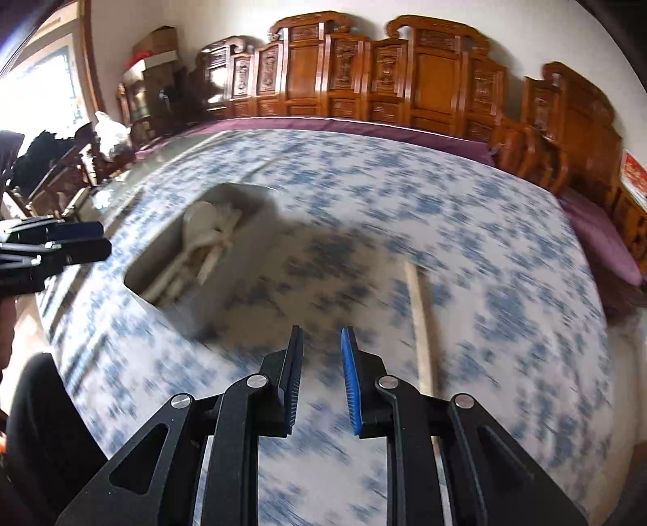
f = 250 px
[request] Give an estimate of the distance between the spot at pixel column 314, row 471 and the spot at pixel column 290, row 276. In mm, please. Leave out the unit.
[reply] 203
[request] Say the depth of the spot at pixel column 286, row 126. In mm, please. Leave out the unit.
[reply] 1055
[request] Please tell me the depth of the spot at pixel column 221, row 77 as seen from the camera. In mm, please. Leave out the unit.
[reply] 1234
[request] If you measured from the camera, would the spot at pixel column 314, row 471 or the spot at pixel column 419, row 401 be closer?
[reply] spot at pixel column 419, row 401
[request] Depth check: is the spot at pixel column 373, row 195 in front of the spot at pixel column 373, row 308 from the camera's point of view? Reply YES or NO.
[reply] NO
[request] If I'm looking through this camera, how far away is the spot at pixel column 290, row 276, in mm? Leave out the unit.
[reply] 282
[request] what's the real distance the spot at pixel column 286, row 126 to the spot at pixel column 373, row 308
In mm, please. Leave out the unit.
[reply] 1123
